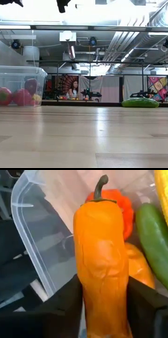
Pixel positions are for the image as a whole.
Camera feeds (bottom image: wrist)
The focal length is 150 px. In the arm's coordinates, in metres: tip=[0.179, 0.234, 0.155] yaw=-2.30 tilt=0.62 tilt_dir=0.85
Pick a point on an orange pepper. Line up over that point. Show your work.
Orange pepper: at (101, 258)
Going straight down, the gripper lands at: (158, 236)
Error right in the picture ≈ 0.008 m, ignoring height (the point only appears left of the landing spot because of the viewpoint)
Error up in the picture ≈ 0.024 m, ignoring height (the point only appears below the landing spot because of the viewpoint)
Picture right, in the arm's axes = (cos(yaw), sin(yaw)) = (cos(-2.30), sin(-2.30)) = (-0.666, -0.746)
Picture up, in the arm's axes = (-sin(yaw), cos(yaw)) = (0.746, -0.666)
Move = error right × picture right + error up × picture up = 0.008 × (-0.666, -0.746) + 0.024 × (0.746, -0.666) = (0.013, -0.022) m
Goal = tip + move = (0.179, 0.234) + (0.013, -0.022) = (0.192, 0.212) m
Length of the move = √(0.013² + (-0.022)²) = 0.026 m
Lined up before the move (within 0.02 m)? 0.026 ≥ 0.02, so no
